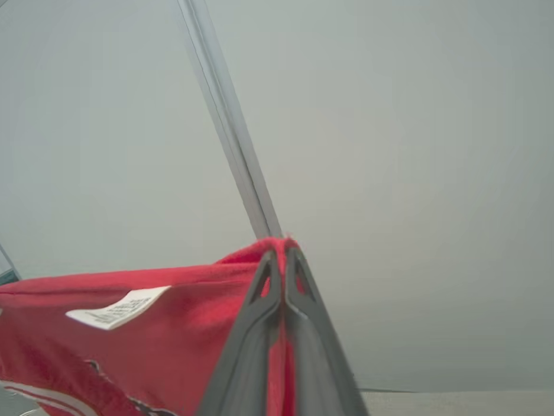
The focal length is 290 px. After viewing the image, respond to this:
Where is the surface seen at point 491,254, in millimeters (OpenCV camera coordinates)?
(387, 83, 512)

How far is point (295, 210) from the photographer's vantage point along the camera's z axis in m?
0.62

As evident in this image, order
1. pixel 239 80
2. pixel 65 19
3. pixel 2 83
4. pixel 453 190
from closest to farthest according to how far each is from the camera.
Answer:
pixel 453 190 → pixel 239 80 → pixel 65 19 → pixel 2 83

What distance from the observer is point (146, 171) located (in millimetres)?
713

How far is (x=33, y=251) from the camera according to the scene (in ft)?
2.99

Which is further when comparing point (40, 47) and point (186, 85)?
point (40, 47)

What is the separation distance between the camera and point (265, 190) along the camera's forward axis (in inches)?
25.01

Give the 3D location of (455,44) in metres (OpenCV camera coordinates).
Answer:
(0.271, -0.249, 0.451)

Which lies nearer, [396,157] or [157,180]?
[396,157]

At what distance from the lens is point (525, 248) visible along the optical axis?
0.49 meters

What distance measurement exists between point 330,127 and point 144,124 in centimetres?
42.3

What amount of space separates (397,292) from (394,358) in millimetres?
179

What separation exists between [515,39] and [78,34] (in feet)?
2.76

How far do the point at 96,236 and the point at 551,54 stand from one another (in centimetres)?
103.7

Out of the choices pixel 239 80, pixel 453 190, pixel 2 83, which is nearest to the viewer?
pixel 453 190

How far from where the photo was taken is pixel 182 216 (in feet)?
2.37

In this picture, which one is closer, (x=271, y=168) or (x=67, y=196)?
(x=271, y=168)

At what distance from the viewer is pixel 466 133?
478 millimetres

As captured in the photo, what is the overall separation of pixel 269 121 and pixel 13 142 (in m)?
0.78

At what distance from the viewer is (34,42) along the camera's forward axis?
0.71m

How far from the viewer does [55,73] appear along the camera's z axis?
719 mm

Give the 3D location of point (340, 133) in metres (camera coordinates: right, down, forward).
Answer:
(0.117, -0.137, 0.549)

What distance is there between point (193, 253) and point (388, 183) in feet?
1.62
